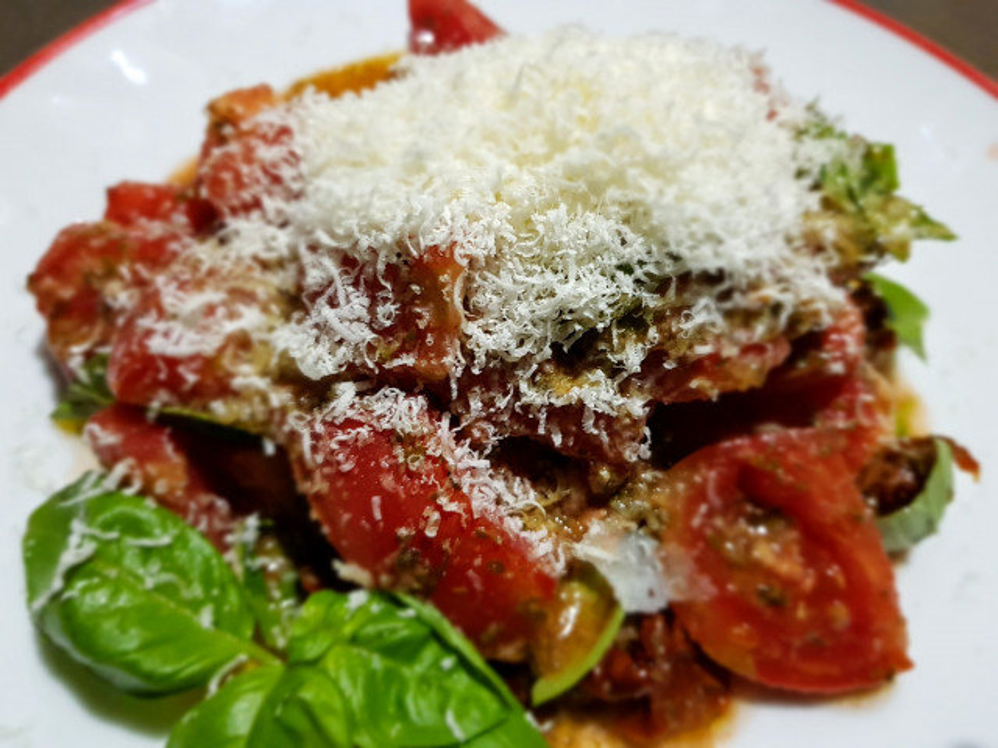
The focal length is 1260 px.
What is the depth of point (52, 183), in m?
0.24
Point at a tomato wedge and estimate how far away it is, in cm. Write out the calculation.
Position in the image: (420, 522)
Endpoints: (317, 423), (529, 628)
Span in the image = √((529 - 317)² + (628 - 423)²) = 295 px
Real span ≈ 4.3 cm
Depth = focal length × real span / span in the image = 1260 × 4.3 / 295 = 18.4 cm
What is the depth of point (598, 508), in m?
0.17
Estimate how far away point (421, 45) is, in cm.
25.7
